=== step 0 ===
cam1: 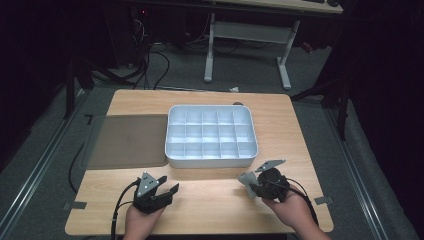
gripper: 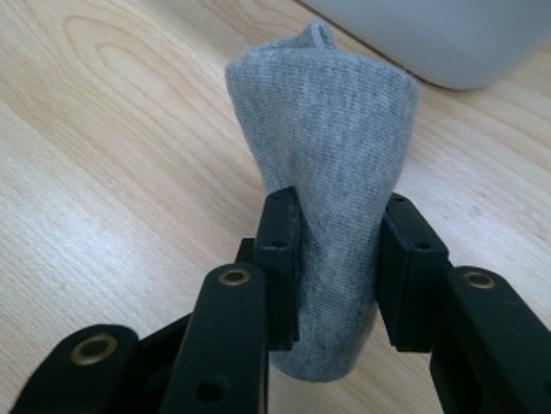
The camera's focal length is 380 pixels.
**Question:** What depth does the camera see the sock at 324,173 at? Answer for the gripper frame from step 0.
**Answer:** approx. 8.2 centimeters

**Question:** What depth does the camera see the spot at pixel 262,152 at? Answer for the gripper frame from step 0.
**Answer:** approx. 9.6 centimeters

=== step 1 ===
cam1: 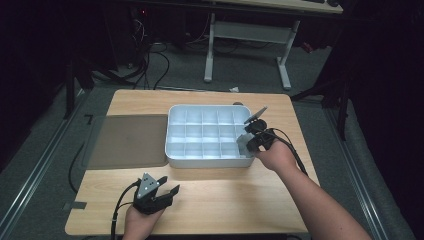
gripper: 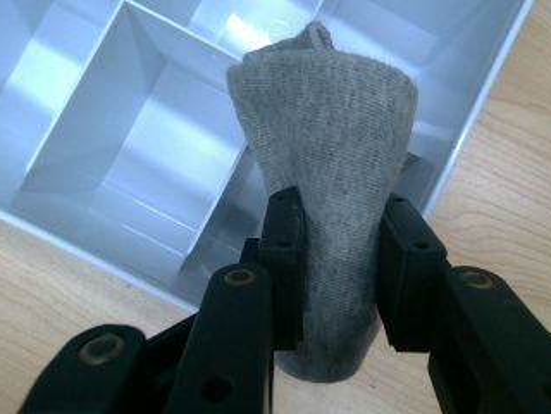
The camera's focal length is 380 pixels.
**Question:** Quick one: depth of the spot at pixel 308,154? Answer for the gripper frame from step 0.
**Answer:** approx. 8.2 centimeters

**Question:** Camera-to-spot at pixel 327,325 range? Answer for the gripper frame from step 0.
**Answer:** approx. 8.8 centimeters

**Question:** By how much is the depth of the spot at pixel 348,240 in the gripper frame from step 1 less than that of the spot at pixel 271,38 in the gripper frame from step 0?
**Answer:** 8.7 centimeters

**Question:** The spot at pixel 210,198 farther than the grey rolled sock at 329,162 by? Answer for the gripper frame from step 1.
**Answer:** approx. 10.5 centimeters

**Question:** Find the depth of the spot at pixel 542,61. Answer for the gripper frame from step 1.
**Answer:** approx. 19.2 centimeters

